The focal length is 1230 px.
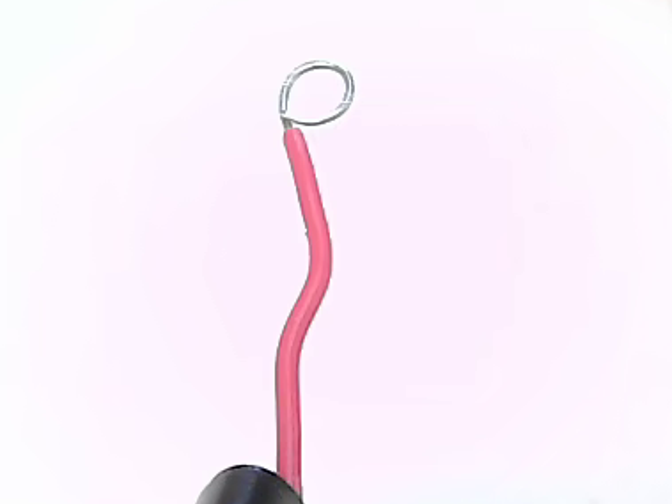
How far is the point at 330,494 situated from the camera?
238mm

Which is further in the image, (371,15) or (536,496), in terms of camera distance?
(371,15)

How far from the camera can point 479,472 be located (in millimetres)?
238

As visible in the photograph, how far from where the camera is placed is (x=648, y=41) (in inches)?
11.01

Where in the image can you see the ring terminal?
[316,91]

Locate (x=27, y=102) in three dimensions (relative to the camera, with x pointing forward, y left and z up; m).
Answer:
(0.282, 0.074, 0.036)

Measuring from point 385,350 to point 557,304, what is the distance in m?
0.037

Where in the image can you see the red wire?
[298,330]

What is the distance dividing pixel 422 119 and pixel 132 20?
3.01 inches

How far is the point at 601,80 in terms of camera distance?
275 millimetres

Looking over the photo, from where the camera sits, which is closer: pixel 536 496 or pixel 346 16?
pixel 536 496

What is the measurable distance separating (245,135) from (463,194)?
5.1cm

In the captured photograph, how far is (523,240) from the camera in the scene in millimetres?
259

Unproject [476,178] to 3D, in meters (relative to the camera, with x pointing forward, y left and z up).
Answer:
(0.266, -0.030, 0.016)

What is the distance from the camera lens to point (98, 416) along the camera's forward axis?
0.248 meters

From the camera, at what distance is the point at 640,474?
236mm

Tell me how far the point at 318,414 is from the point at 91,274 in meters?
0.059

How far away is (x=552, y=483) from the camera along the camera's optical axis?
23.6 centimetres
